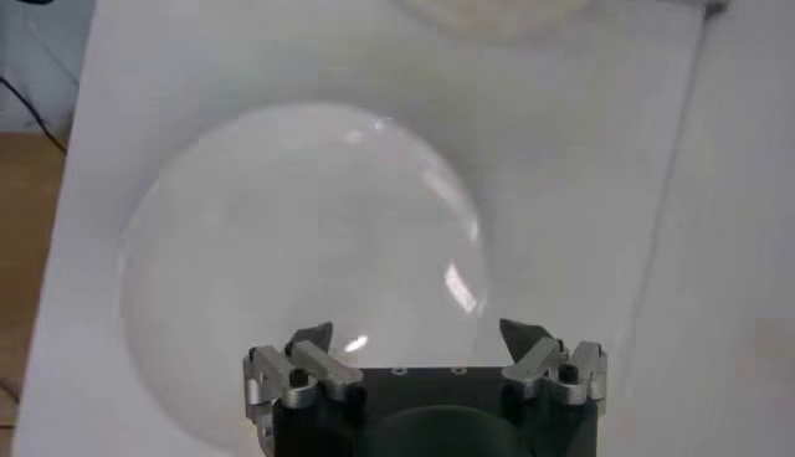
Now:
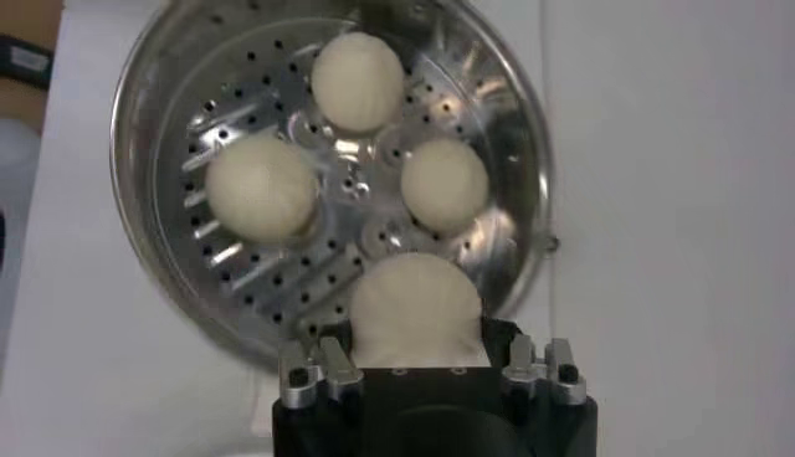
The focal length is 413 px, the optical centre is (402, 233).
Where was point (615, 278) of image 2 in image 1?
[773, 72]
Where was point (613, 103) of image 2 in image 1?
out of view
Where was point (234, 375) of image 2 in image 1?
[355, 38]
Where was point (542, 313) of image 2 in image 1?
[682, 88]
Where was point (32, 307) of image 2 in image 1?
out of view
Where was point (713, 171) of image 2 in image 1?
out of view
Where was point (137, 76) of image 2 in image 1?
out of view
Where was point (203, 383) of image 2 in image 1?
[322, 35]
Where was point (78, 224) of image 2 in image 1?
out of view
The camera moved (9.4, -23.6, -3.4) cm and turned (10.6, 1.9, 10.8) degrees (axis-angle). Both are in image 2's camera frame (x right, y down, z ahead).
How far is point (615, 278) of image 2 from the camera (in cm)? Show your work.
In image 1: (773, 72)
Lens distortion: small
Without the rotation = (773, 72) rotated by (-10.6, -1.9, -10.8) degrees = (700, 99)
Parallax in y = 99 − 278 = -179 px
Pixels from centre = 99 − 233 = -134 px
Depth = (focal length × move down − pixels from centre × move ahead) ÷ parallax = (413 × (-23.6) − (-134) × (-3.4)) ÷ (-179) = (-9746.8 − 455.6) ÷ (-179) = -10202.4 ÷ (-179) = 57.0 cm
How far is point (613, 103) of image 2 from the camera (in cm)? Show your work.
In image 1: out of view, so can't triangulate
Depth by eye ≈ 61.9 cm
